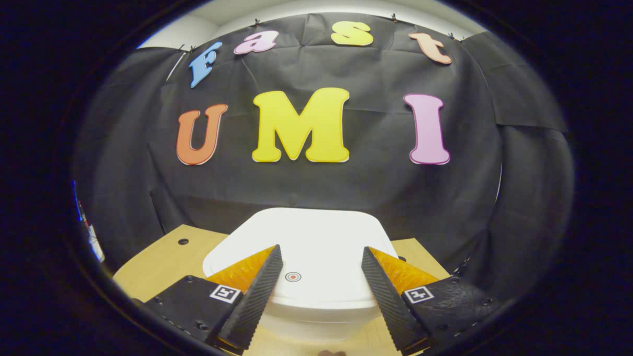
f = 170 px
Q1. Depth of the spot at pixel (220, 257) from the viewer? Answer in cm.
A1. ~14.2 centimetres

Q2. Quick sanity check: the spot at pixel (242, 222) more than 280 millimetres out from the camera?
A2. Yes

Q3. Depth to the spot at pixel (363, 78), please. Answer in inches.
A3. ~19.9 inches

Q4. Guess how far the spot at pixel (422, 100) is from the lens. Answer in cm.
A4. ~45.9 centimetres

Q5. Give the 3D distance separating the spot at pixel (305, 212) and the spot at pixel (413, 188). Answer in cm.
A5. ~45.0 centimetres

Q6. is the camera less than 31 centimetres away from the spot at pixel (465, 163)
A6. No

